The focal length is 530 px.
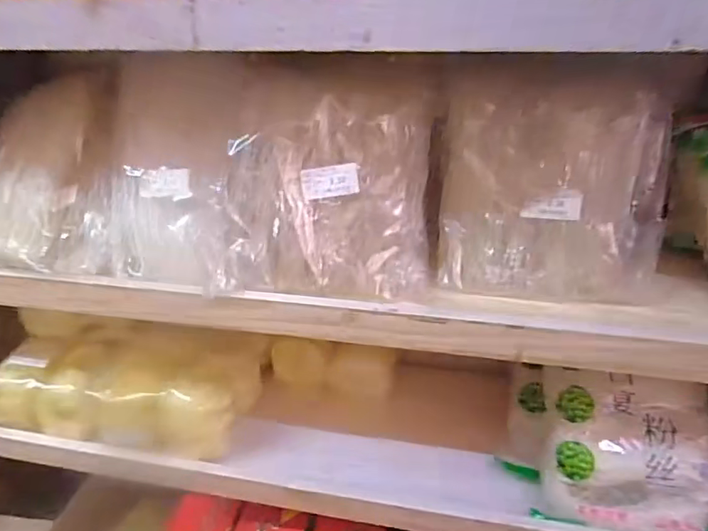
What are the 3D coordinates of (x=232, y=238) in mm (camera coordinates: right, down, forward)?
(-126, -28, 548)

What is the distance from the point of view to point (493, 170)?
0.554m

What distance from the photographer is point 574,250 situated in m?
0.551

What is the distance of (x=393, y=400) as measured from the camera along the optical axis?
816 mm

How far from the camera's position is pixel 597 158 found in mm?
518

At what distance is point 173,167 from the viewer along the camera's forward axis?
58.7cm

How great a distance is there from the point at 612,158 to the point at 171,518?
0.677m

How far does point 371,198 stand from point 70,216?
370mm

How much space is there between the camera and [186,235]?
22.26 inches

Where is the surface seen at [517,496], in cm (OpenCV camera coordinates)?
(20.3, 28.7, 66.4)

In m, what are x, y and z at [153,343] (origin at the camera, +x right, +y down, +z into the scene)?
(-0.302, 0.117, 0.792)

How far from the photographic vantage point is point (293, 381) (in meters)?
0.833

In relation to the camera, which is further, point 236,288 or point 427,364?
point 427,364

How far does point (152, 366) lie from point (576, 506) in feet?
1.884

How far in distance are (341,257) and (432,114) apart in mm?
178

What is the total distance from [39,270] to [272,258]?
26.6 cm

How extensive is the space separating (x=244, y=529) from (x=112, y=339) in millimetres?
346

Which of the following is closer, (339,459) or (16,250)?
(16,250)

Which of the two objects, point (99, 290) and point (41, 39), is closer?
point (41, 39)

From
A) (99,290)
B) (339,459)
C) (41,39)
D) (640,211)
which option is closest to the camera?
(41,39)

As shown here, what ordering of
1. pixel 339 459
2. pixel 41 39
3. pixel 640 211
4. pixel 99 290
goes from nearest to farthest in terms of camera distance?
pixel 41 39 < pixel 640 211 < pixel 99 290 < pixel 339 459

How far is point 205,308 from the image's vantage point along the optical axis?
0.542 m

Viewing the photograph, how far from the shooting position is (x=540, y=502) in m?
0.651
